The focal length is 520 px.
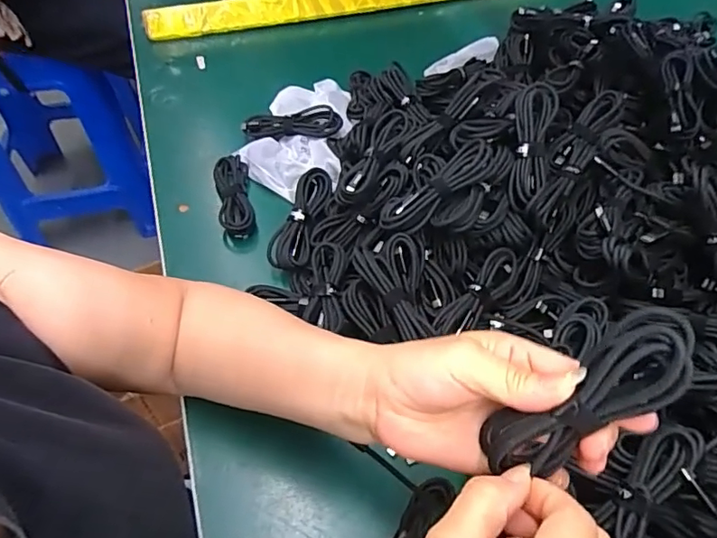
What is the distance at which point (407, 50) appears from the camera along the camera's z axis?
83.1 cm

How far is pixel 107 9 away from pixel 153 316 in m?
0.945

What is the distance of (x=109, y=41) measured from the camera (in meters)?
1.056

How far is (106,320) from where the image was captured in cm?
31.5

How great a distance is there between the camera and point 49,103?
4.653 ft

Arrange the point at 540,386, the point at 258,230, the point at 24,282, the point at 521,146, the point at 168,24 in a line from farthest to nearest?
the point at 168,24
the point at 258,230
the point at 521,146
the point at 24,282
the point at 540,386

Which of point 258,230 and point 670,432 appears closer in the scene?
point 670,432

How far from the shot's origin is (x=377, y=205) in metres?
0.488

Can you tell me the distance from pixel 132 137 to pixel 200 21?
2.112 ft

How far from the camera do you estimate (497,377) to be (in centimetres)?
24.6

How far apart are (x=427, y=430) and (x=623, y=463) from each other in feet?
0.563

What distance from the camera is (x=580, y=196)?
1.643ft

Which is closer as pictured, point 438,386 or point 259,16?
point 438,386

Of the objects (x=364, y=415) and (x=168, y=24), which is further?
(x=168, y=24)

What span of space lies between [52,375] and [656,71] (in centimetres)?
62.0

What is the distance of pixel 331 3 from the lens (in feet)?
2.536

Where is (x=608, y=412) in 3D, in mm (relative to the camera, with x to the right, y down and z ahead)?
(109, 63, 226)

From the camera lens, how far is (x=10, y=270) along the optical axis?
271mm

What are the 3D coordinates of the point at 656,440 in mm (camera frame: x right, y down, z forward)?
(191, 110, 332)

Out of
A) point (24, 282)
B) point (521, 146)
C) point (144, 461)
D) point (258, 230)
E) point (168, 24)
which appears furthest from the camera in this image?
point (168, 24)

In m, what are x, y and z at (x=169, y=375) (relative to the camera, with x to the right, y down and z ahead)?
(-0.143, 0.081, 0.390)

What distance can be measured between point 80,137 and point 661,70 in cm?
169.1
